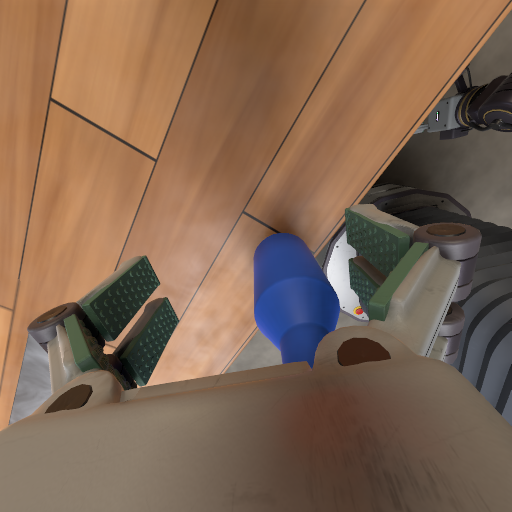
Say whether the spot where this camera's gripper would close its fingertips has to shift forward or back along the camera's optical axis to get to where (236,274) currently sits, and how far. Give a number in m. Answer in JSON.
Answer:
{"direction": "forward", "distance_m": 0.090}

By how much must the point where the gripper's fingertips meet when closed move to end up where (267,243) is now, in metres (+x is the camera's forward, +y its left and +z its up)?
(0.060, -0.013, 0.020)

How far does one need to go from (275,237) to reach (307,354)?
0.377 ft

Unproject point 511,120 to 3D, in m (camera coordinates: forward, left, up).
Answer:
(0.327, -0.388, 0.206)

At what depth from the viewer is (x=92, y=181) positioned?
0.18 metres

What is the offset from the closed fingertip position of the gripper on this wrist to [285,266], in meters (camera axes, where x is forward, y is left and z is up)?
(0.013, -0.022, 0.002)

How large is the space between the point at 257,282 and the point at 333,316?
54mm

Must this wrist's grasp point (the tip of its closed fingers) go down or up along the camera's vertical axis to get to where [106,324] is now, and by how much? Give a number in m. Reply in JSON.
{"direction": "down", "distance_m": 0.019}

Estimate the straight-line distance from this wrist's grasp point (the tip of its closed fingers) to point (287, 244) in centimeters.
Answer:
5.7

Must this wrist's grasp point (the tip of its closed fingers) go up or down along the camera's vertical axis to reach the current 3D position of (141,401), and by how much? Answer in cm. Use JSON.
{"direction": "down", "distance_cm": 1.6}

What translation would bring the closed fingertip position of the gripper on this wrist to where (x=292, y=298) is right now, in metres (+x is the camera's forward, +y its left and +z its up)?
(-0.008, -0.023, -0.015)

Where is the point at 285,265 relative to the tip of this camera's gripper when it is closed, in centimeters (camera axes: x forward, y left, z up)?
(1.4, -2.2, 0.3)

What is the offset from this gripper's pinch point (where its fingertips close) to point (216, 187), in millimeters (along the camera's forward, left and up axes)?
(54, 31, 67)

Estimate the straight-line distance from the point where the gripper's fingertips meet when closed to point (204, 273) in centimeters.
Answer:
10.2

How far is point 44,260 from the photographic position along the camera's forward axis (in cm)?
20.9

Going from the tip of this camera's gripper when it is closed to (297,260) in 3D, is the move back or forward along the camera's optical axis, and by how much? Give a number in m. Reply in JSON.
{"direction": "forward", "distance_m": 0.019}

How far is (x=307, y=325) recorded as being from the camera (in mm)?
110

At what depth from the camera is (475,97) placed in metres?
0.37

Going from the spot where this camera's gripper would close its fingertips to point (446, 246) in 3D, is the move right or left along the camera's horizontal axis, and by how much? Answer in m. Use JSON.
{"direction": "right", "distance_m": 0.057}

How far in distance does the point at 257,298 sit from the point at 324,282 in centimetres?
4.2
